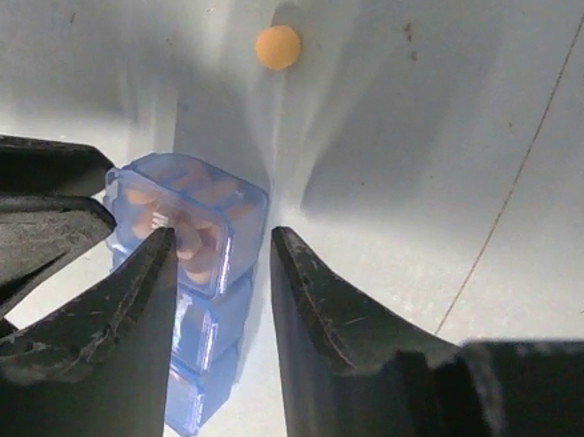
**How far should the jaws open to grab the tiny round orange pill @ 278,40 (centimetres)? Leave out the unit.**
1.1

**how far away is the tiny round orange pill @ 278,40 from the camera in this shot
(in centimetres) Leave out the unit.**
13.6

